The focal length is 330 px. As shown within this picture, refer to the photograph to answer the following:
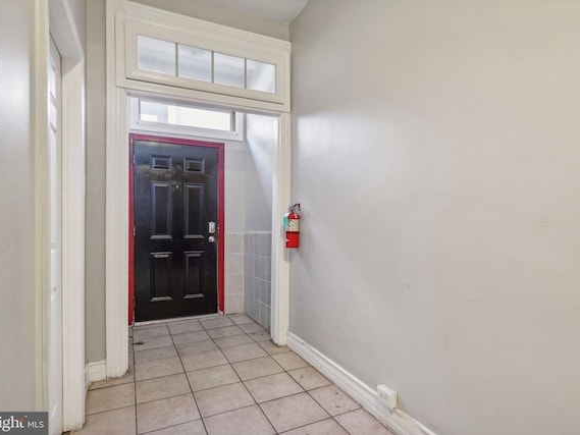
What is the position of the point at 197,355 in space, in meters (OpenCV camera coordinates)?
(-0.75, 1.12, 2.71)

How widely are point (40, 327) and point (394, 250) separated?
146cm

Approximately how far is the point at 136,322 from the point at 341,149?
2.86 metres

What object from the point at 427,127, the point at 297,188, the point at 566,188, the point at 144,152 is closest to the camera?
the point at 566,188

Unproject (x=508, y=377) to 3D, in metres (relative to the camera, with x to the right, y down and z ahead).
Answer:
(0.80, 0.59, 1.17)

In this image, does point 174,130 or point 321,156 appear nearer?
point 321,156

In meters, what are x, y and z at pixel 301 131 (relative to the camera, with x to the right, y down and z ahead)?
(0.09, -0.70, 2.66)

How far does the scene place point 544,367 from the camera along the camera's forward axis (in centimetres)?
107

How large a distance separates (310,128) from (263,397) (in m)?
1.89

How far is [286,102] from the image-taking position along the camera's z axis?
9.17 ft

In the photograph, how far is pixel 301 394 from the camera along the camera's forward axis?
2.05 m

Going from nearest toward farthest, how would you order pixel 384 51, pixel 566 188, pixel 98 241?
1. pixel 566 188
2. pixel 384 51
3. pixel 98 241

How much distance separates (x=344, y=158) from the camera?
2.12 meters

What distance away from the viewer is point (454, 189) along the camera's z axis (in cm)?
138

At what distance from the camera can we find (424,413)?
151cm

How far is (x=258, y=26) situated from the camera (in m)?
2.76

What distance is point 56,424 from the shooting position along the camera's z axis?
164 centimetres

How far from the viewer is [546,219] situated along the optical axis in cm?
106

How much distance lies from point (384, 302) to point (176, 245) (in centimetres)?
261

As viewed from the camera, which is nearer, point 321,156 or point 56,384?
point 56,384

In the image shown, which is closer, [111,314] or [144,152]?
[111,314]

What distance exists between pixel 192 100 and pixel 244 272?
83.0 inches

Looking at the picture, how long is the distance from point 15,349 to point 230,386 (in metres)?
1.61
